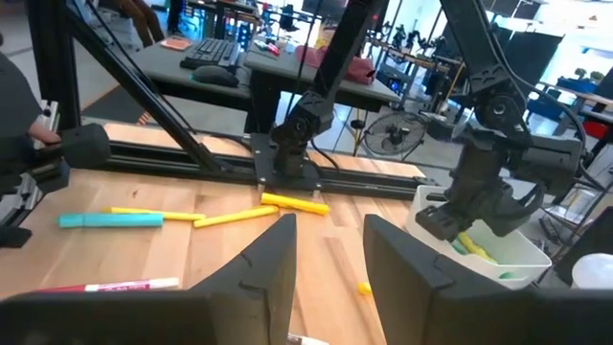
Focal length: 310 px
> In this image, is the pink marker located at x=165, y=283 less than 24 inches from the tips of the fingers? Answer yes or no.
yes
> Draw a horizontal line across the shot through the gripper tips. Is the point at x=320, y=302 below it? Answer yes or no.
Yes.
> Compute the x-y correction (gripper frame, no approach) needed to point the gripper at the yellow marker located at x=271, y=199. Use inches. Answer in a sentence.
It's 2.6 inches to the left and 6.6 inches down in the gripper's frame.
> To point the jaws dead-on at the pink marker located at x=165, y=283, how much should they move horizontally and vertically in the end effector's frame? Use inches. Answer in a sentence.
In the tool frame, pointing the fingers straight at the pink marker located at x=165, y=283 calls for a shift of 6.6 inches to the left and 7.1 inches down.
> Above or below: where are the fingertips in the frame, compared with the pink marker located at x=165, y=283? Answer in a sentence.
In the frame, the fingertips are above the pink marker located at x=165, y=283.
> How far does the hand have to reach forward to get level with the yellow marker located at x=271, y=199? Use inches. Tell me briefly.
Roughly 15.0 inches ahead of the tips.
